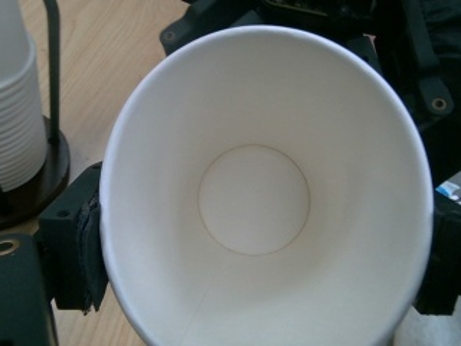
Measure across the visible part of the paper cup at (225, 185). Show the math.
Physical size ≈ 7.0 cm
Endpoints: (101, 186), (429, 184)
Size in the image = √((429 - 101)² + (186 - 184)²) = 328 px
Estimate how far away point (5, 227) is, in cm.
19.9
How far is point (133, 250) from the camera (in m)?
0.072
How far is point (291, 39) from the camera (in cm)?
6.9
